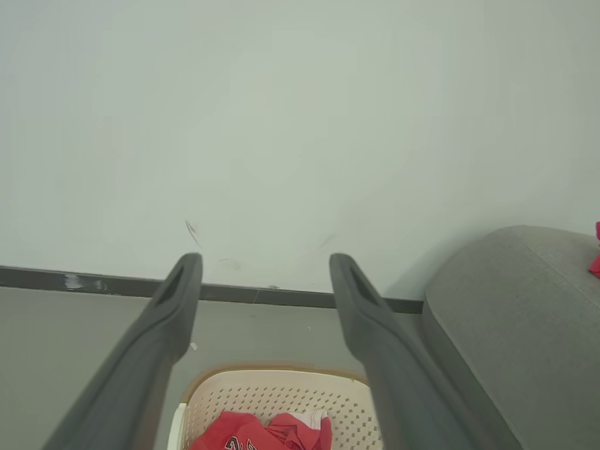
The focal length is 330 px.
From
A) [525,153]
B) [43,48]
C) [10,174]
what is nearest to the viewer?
[43,48]

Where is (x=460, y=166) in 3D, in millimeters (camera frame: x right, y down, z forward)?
(287, -104, 604)

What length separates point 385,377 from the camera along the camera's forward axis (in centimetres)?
6.9

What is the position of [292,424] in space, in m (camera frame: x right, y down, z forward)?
(-0.011, 0.294, 0.480)

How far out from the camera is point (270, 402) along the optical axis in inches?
18.71

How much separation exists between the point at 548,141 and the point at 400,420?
0.719 meters

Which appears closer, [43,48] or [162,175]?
[43,48]

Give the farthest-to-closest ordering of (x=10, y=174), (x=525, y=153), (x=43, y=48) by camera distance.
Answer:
(x=525, y=153), (x=10, y=174), (x=43, y=48)

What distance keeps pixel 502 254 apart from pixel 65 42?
28.96 inches

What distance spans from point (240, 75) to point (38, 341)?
0.530 meters

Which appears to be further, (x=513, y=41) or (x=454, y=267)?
(x=454, y=267)

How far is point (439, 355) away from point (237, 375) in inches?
18.95

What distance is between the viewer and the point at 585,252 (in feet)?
1.845

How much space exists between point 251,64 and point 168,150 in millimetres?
174

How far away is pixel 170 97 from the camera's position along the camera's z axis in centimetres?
42.3

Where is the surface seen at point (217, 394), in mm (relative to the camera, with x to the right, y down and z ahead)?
(-110, 226, 428)

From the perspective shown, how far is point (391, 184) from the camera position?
0.598 meters

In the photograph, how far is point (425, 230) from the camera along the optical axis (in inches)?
27.28

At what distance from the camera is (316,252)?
0.669m

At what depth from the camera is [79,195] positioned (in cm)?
47.8

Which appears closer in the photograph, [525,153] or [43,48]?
[43,48]

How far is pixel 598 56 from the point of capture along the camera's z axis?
525mm

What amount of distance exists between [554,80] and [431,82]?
21.6cm
